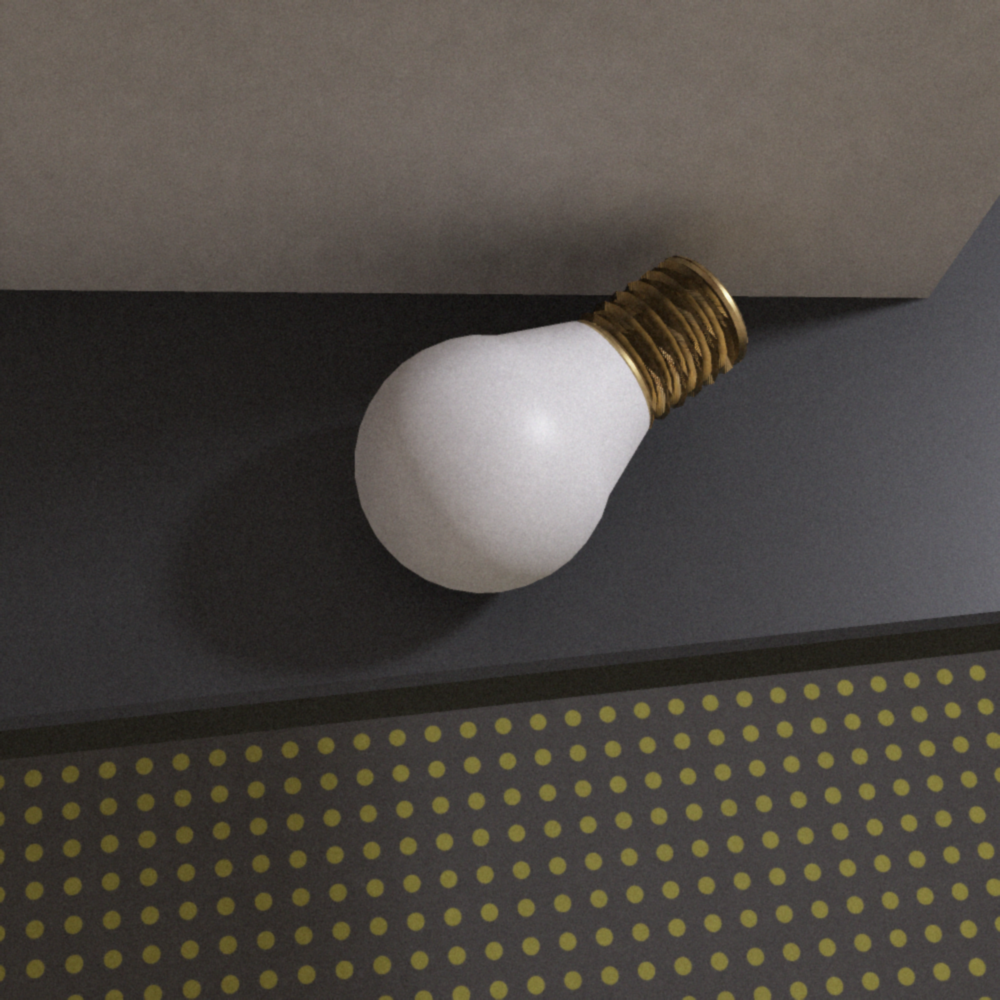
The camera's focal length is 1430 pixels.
farther from camera (point (983,547) vs the bulb seen at (534,428)) ... Point (983,547).
dist the bulb seen at (534,428) to point (430,365) ... 2 cm.
farther target (point (335,213), point (324,75)) ... Point (335,213).
